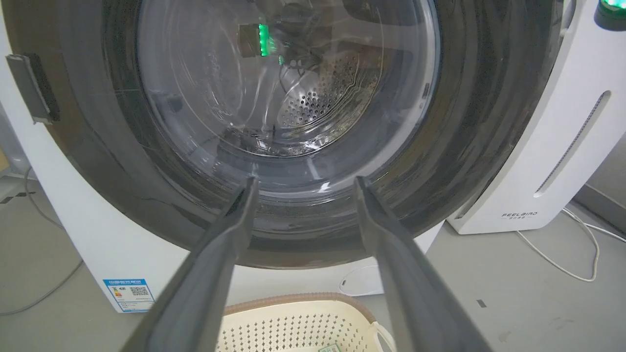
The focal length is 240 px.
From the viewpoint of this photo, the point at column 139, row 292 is 41.5 centimetres away.
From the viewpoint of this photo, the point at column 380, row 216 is 7.6 centimetres away.
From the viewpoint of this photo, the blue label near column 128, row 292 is 41.1 centimetres away.
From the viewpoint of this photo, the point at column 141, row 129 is 25.1 centimetres away.
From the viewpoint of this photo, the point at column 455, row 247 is 73.2 centimetres away.
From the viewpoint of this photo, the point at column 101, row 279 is 38.5 centimetres away.
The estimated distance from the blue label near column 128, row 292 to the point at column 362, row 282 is 44.1 centimetres.
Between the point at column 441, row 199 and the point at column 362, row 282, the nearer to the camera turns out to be the point at column 441, row 199.
